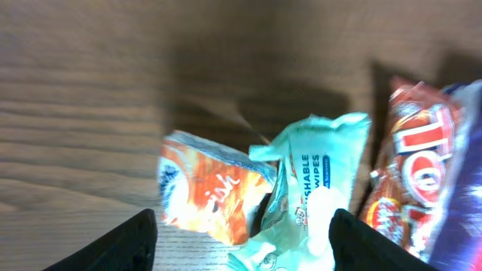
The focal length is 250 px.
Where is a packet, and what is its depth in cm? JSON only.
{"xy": [215, 184], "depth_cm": 13.3}
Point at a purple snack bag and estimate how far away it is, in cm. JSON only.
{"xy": [454, 251], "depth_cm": 13.5}
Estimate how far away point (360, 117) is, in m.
0.155
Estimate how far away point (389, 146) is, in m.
0.159
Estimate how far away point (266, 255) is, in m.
0.138
